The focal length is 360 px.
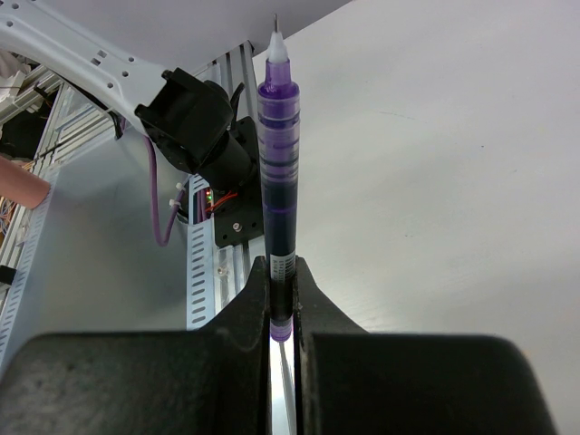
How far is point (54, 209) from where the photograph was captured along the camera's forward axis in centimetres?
66.7

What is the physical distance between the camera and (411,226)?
1.092 feet

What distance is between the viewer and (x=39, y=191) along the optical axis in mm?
694

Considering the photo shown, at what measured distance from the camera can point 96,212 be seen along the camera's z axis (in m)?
0.594

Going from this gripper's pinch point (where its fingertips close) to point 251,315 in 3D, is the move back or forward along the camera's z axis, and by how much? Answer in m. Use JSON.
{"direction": "back", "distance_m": 0.061}

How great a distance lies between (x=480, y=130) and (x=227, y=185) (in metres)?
0.282

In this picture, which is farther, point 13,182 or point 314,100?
point 13,182

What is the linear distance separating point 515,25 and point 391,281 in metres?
0.322

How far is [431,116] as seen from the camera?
382 millimetres

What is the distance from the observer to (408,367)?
0.033 metres

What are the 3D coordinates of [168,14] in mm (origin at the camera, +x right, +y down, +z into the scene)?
(-201, -341, 586)

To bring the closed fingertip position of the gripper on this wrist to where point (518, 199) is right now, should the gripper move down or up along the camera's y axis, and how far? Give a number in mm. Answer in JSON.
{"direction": "up", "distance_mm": 37}

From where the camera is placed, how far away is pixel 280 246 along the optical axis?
0.107m

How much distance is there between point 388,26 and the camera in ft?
1.592

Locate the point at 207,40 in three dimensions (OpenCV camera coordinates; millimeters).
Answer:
(-144, -319, 632)

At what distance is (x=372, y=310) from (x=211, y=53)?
557 mm

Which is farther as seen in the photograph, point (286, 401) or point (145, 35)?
point (145, 35)

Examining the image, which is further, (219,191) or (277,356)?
(219,191)

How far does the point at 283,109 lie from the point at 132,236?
49.8 centimetres

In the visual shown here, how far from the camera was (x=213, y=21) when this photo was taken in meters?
0.607

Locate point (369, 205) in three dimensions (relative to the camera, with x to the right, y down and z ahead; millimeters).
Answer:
(83, -13, 365)

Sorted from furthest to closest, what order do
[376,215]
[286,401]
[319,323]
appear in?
[376,215] > [286,401] > [319,323]

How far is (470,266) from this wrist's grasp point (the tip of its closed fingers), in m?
0.211

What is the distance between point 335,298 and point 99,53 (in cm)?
32.8

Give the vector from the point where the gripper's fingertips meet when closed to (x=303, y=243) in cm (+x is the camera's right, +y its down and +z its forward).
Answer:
(1.8, 0.6, 23.0)

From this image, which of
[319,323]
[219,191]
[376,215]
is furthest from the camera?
[219,191]

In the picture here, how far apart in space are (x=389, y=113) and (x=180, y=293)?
32.5 centimetres
